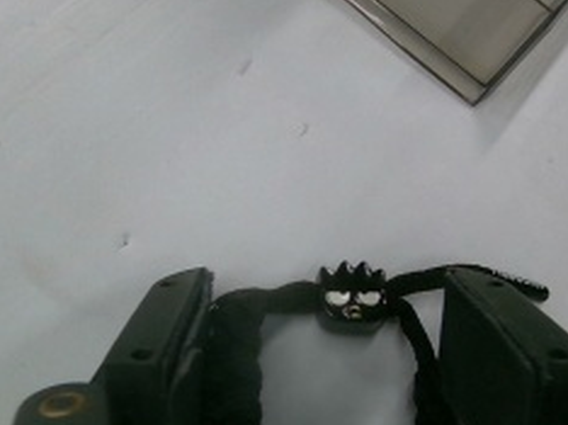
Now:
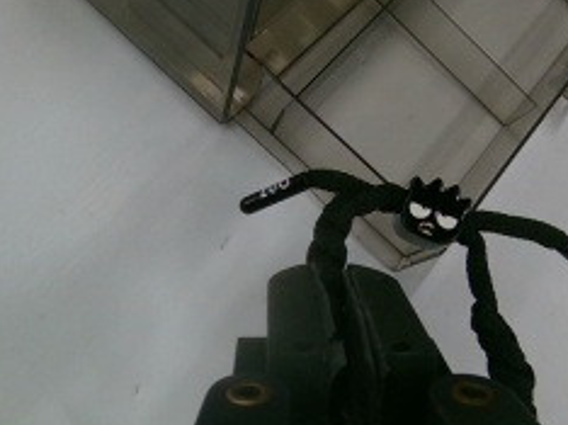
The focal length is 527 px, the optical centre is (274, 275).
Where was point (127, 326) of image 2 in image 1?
[113, 160]
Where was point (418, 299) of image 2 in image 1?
[510, 139]
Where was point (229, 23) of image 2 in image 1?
out of view
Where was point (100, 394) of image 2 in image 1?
[73, 244]
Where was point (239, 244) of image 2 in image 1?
[263, 69]
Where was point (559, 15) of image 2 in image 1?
out of view
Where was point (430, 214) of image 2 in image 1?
moved
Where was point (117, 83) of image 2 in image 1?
out of view
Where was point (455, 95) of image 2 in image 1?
out of view
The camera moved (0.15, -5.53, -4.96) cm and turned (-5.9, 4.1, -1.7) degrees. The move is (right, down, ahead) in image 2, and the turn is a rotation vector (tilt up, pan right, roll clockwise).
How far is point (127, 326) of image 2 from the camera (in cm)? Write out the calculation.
Same point in image 1: (113, 160)
Lens distortion: small
With the camera's turn undone = (113, 160) rotated by (5.9, -4.1, 1.7) degrees = (70, 92)
Shift in y = 92 − 326 = -234 px
Pixels from centre = 92 − 275 = -183 px
Depth = (focal length × move down − pixels from centre × move ahead) / shift = (527 × (-5.53) − (-183) × (-4.96)) / (-234) = (-2914.31 − 907.68) / (-234) = -3821.99 / (-234) = 16.3 cm
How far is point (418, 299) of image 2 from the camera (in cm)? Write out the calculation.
Same point in image 1: (510, 139)
Lens distortion: small
With the camera's turn undone = (510, 139) rotated by (5.9, -4.1, 1.7) degrees = (477, 91)
Shift in y = 91 − 299 = -208 px
Pixels from centre = 91 − 275 = -184 px
Depth = (focal length × move down − pixels from centre × move ahead) / shift = (527 × (-5.53) − (-184) × (-4.96)) / (-208) = (-2914.31 − 912.64) / (-208) = -3826.95 / (-208) = 18.4 cm
